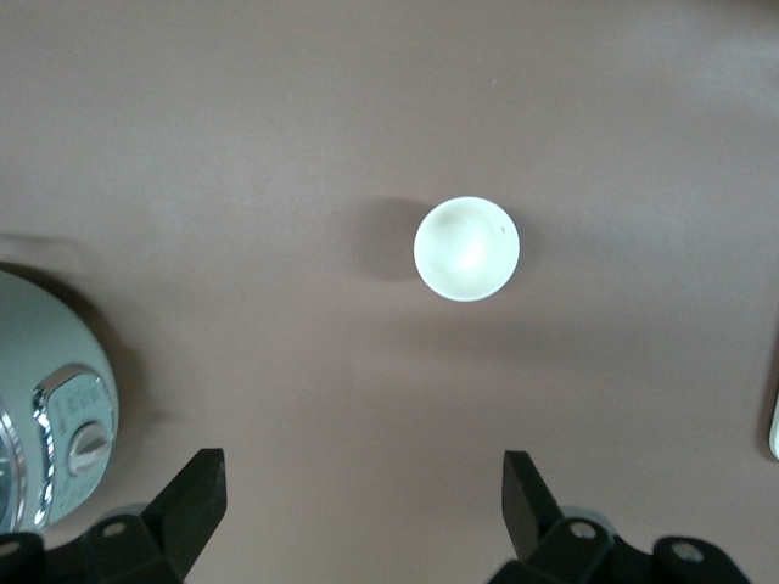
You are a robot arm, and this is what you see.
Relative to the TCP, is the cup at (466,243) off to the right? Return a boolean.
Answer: True
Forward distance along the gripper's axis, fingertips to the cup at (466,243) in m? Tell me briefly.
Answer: 0.219 m ahead.
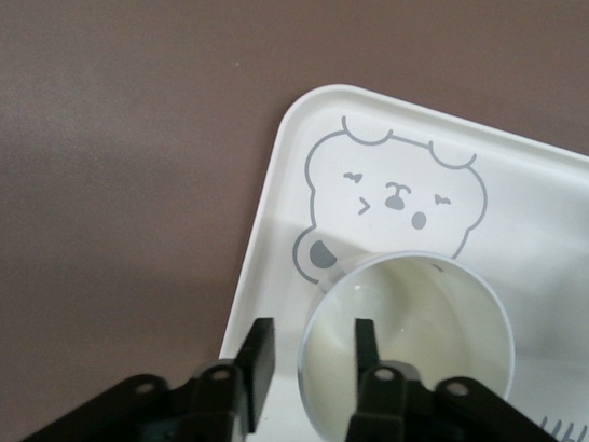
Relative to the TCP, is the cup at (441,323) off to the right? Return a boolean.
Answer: True
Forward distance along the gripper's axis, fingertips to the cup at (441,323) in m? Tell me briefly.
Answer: 0.027 m ahead.
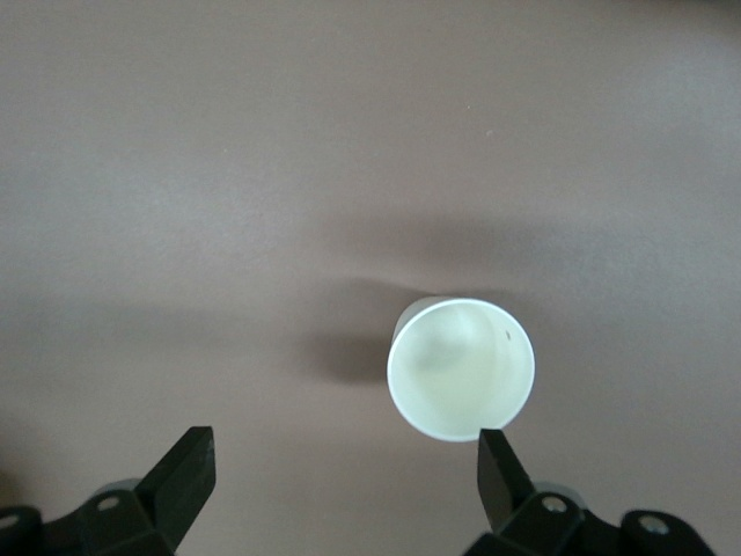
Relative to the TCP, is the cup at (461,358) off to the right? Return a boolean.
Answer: True
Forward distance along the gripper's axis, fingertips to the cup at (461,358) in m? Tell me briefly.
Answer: 0.143 m ahead.
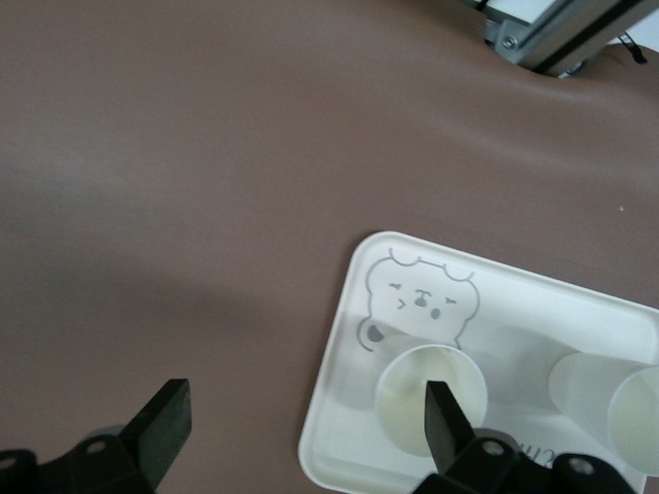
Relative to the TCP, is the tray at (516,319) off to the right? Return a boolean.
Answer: True
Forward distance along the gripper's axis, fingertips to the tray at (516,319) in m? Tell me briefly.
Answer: 0.188 m ahead.
